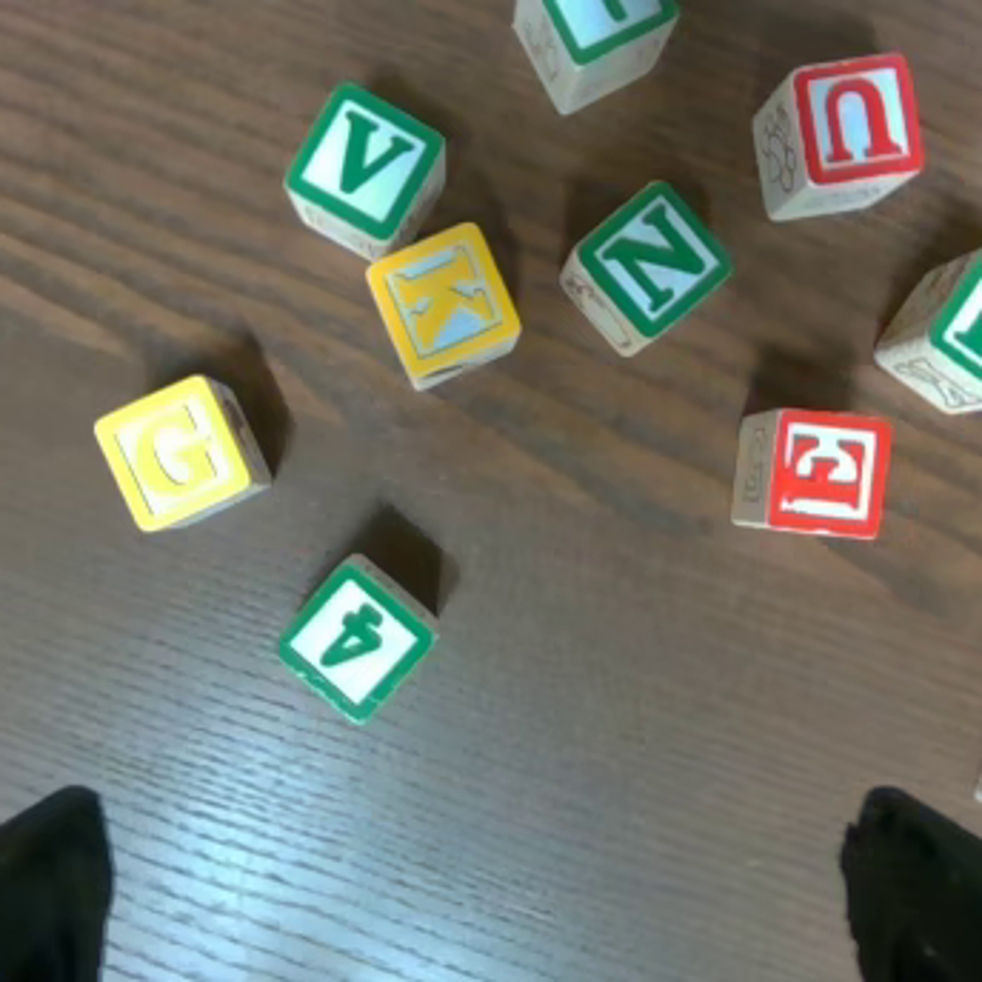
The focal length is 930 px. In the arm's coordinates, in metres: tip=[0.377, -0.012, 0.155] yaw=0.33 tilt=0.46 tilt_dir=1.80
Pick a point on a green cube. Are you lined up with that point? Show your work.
Green cube: at (358, 640)
Going straight down, the gripper lands at: (438, 653)
Error right in the image ≈ -0.020 m
Error up in the image ≈ 0.004 m
Image right, in the arm's axes = (cos(yaw), sin(yaw)) = (cos(0.33), sin(0.33)) = (0.946, 0.324)
Image up, in the arm's axes = (-sin(yaw), cos(yaw)) = (-0.324, 0.946)
Move = error right × image right + error up × image up = -0.020 × (0.946, 0.324) + 0.004 × (-0.324, 0.946) = (-0.020, -0.003) m
New position = tip + move = (0.377, -0.012) + (-0.020, -0.003) = (0.357, -0.015) m
Length of the move = √((-0.020)² + (-0.003)²) = 0.02022 m
Lined up (within 0.02 m)? 0.02022 ≥ 0.02, so no
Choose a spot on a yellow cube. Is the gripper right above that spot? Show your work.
Yellow cube: at (441, 289)
Going straight down, the gripper lands at: (438, 653)
Error right in the image ≈ 0.000 m
Error up in the image ≈ 0.089 m
Image right, in the arm's axes = (cos(yaw), sin(yaw)) = (cos(0.33), sin(0.33)) = (0.946, 0.324)
Image up, in the arm's axes = (-sin(yaw), cos(yaw)) = (-0.324, 0.946)
Move = error right × image right + error up × image up = 0.000 × (0.946, 0.324) + 0.089 × (-0.324, 0.946) = (-0.029, 0.084) m
New position = tip + move = (0.377, -0.012) + (-0.029, 0.084) = (0.348, 0.072) m
Length of the move = √((-0.029)² + 0.084²) = 0.089 m
Lined up (within 0.02 m)? 0.089 ≥ 0.02, so no
